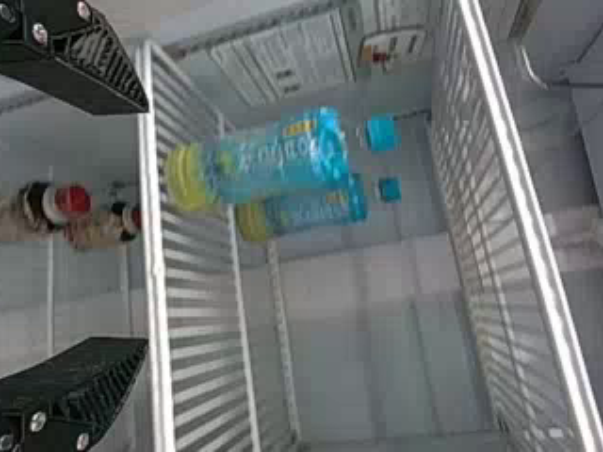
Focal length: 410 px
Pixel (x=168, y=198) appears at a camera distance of 37.1 cm.
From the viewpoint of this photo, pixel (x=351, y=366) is 61.0 cm away.
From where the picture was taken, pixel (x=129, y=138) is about 56.8 cm away.
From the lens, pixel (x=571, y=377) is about 25.2 cm away.
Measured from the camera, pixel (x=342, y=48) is 45.4 cm away.
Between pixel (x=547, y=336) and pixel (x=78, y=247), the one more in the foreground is pixel (x=547, y=336).
